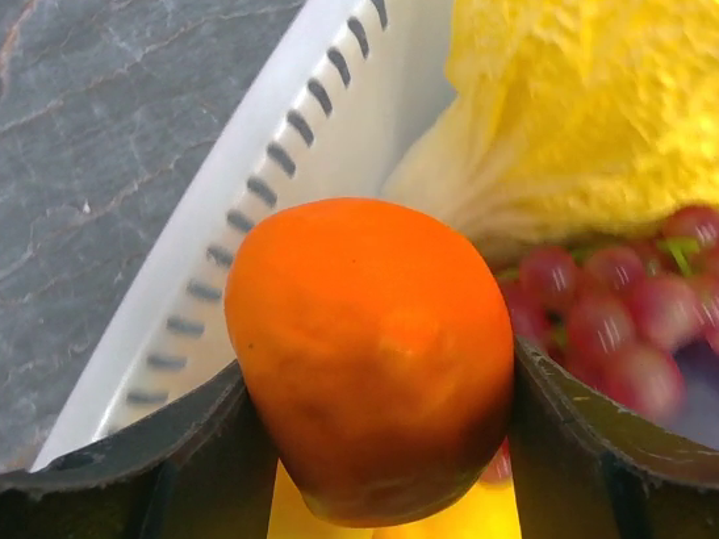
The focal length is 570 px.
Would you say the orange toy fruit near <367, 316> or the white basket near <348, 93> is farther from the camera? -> white basket
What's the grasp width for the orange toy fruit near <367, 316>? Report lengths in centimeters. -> 5.3
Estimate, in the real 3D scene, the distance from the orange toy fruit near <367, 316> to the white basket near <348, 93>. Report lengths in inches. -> 4.5
